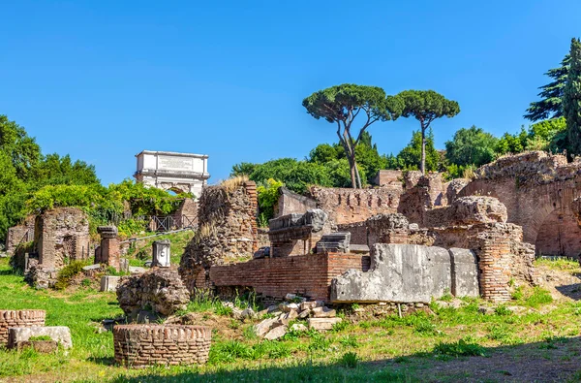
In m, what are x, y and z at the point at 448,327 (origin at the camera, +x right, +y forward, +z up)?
(2.38, 10.59, -2.04)

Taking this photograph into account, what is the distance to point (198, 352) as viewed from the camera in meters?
8.29

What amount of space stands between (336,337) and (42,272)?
14933 mm

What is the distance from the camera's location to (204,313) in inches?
467

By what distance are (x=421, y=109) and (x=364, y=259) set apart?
36585 mm

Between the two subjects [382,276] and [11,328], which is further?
[382,276]

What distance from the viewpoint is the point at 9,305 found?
54.1ft

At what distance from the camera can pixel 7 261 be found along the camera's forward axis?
34969mm

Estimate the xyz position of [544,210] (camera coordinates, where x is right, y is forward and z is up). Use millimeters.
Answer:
(8543, 23688, -651)

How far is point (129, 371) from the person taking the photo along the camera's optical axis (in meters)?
7.70

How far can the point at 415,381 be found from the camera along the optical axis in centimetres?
676

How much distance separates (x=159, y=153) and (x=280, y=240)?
164ft

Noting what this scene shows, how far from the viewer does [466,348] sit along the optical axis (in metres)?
8.43

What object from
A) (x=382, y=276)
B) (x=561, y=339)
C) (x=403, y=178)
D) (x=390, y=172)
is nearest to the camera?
(x=561, y=339)

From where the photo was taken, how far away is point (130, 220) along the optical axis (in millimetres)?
36375

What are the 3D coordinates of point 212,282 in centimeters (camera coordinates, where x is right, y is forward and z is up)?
(-161, 1454, -188)

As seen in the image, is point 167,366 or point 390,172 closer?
point 167,366

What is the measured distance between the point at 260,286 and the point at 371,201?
24015mm

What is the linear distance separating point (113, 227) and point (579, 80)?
76.8ft

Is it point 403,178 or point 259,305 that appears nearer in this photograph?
point 259,305

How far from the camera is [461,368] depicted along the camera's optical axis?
294 inches

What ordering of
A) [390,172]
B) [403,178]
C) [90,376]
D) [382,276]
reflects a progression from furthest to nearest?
[390,172] → [403,178] → [382,276] → [90,376]

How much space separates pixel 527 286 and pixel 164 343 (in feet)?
24.8
